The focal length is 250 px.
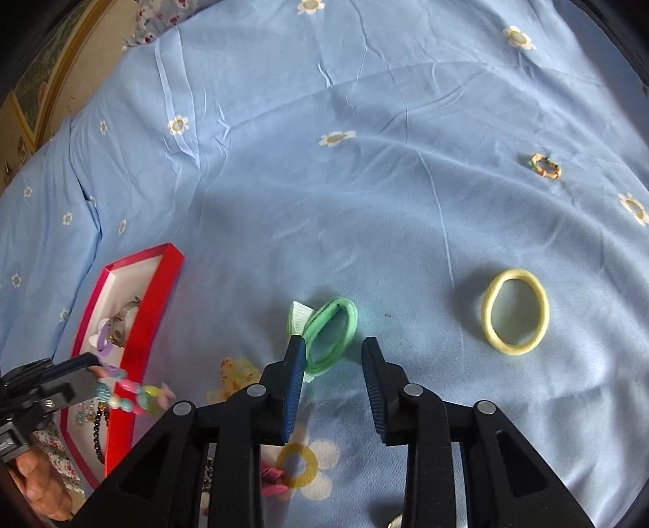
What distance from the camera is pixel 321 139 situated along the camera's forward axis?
273mm

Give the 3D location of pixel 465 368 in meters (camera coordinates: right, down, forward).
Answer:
(0.063, 0.042, 0.099)

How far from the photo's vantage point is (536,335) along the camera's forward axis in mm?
83

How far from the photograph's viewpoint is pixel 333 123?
283 millimetres

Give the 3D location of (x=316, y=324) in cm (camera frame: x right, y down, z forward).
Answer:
(-0.7, 2.5, 13.6)

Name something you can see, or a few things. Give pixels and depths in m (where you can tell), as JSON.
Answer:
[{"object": "bracelet", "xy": [129, 392]}, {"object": "pink clip", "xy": [272, 481], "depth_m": 0.094}, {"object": "green hair tie", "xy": [330, 335]}, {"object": "yellow hair tie", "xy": [515, 311]}, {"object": "small multicolour ring", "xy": [545, 165]}]

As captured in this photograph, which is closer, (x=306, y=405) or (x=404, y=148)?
(x=306, y=405)

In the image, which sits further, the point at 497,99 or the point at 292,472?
the point at 497,99

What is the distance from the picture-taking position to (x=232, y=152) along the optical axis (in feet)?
1.16

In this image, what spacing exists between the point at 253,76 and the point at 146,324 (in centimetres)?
40.4

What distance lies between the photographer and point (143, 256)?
0.827 ft

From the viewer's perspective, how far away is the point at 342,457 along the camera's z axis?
97 millimetres

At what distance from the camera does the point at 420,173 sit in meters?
0.17

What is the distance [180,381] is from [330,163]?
238 millimetres

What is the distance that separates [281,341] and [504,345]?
0.406 feet

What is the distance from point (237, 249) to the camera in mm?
222

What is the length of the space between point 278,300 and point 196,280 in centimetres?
11.5

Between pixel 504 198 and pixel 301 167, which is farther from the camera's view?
pixel 301 167
